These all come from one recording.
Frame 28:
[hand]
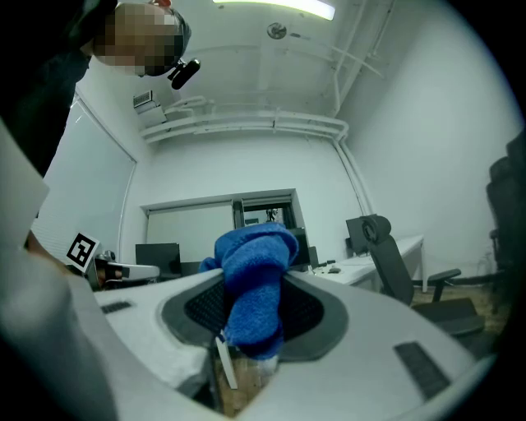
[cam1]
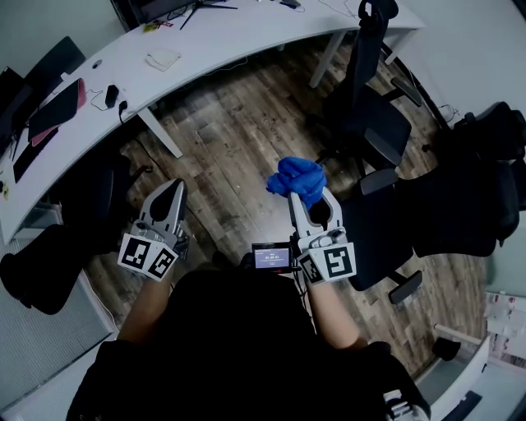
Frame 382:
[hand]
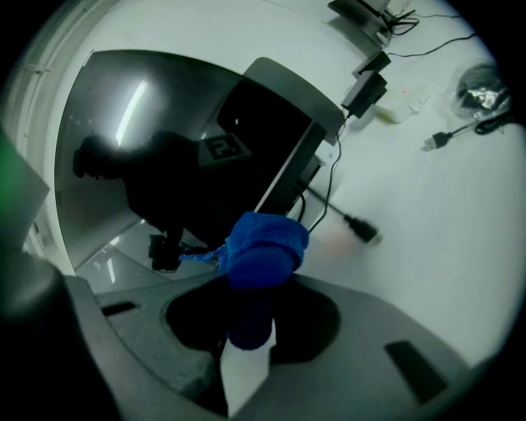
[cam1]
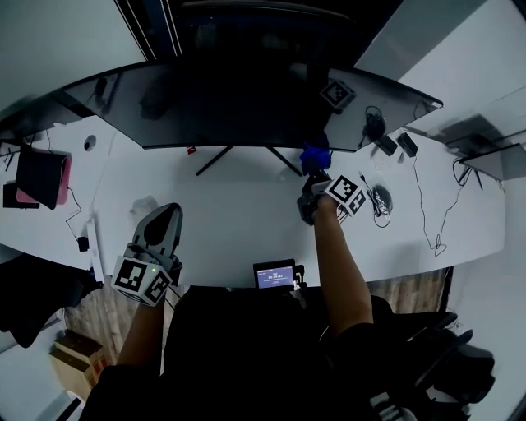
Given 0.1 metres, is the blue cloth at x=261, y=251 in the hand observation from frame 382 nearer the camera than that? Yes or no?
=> Yes.
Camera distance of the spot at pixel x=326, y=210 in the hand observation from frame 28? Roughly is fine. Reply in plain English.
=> 1.5 metres.
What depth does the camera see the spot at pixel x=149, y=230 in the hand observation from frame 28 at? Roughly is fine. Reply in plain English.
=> Somewhere near 1.4 metres.
